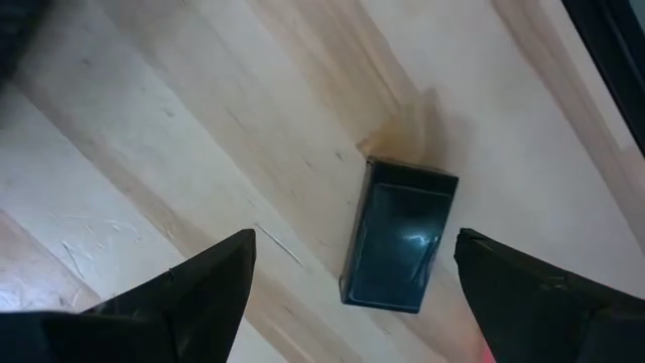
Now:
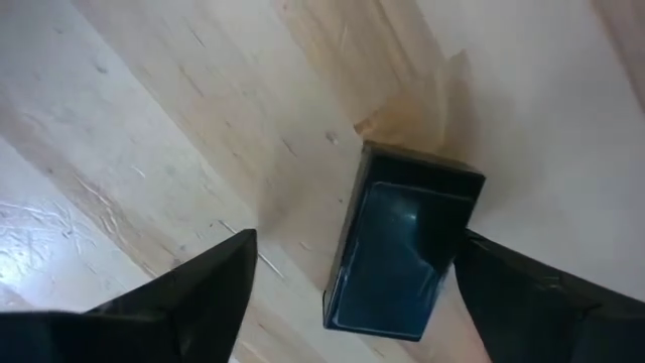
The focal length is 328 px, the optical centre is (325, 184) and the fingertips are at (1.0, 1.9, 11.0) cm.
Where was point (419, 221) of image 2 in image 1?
[412, 214]
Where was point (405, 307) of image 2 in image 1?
[405, 285]
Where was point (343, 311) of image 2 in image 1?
[356, 289]
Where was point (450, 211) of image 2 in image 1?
[435, 205]
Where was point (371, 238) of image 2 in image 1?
[376, 229]
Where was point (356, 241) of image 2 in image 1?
[364, 233]
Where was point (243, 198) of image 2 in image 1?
[274, 205]
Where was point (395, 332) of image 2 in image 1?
[398, 305]
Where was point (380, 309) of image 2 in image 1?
[385, 285]
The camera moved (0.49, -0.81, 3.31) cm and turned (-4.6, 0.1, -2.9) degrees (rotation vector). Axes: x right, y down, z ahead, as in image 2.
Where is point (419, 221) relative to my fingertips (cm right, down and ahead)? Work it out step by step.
Same point in image 1: (412, 214)
Lens distortion: small
Without the rotation = (412, 214) rotated by (4.6, -0.1, 2.9) degrees = (410, 192)
Parallax in y = 192 − 221 = -29 px
Pixels from centre = 192 − 184 = 8 px
Depth = (focal length × move down − pixels from centre × move ahead) ÷ parallax = (328 × (-0.81) − 8 × 3.31) ÷ (-29) = (-265.68 − 26.48) ÷ (-29) = -292.16 ÷ (-29) = 10.1 cm
Right of the camera = (x − centre x) × depth ÷ focal length = (419 − 325) × 10.1 ÷ 328 = 2.9 cm
Down from the camera = (y − centre y) × depth ÷ focal length = (221 − 184) × 10.1 ÷ 328 = 1.1 cm
Offset = (right, down, depth) − fingertips = (2.9, 1.1, 10.1) − (1.0, 1.9, 11.0) = (1.9, -0.8, -0.9) cm
Between the fingers? maybe
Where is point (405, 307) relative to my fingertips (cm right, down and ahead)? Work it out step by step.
Same point in image 1: (405, 285)
Lens distortion: small
Without the rotation = (405, 285) rotated by (4.6, -0.1, 2.9) degrees = (398, 261)
Parallax in y = 261 − 307 = -46 px
Pixels from centre = 261 − 184 = 77 px
Depth = (focal length × move down − pixels from centre × move ahead) ÷ parallax = (328 × (-0.81) − 77 × 3.31) ÷ (-46) = (-265.68 − 254.87) ÷ (-46) = -520.55 ÷ (-46) = 11.3 cm
Right of the camera = (x − centre x) × depth ÷ focal length = (405 − 325) × 11.3 ÷ 328 = 2.8 cm
Down from the camera = (y − centre y) × depth ÷ focal length = (307 − 184) × 11.3 ÷ 328 = 4.2 cm
Offset = (right, down, depth) − fingertips = (2.8, 4.2, 11.3) − (1.0, 1.9, 11.0) = (1.8, 2.3, 0.3) cm
Between the fingers? no
